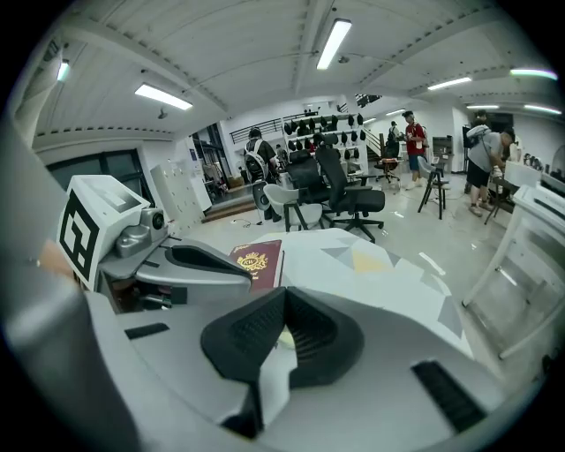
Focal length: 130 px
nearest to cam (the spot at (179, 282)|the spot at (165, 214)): The spot at (179, 282)
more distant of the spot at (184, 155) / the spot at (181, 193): The spot at (184, 155)
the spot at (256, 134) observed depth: 176 cm
